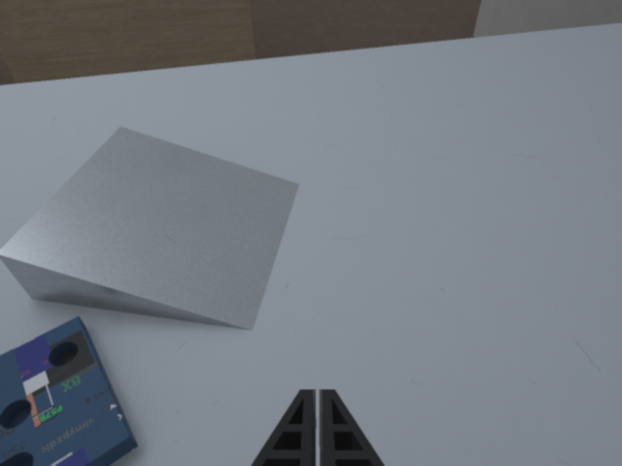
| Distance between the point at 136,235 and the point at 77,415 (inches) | 4 |
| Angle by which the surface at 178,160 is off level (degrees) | 16 |
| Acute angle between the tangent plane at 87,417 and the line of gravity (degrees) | 90 |
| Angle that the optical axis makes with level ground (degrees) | 44 |
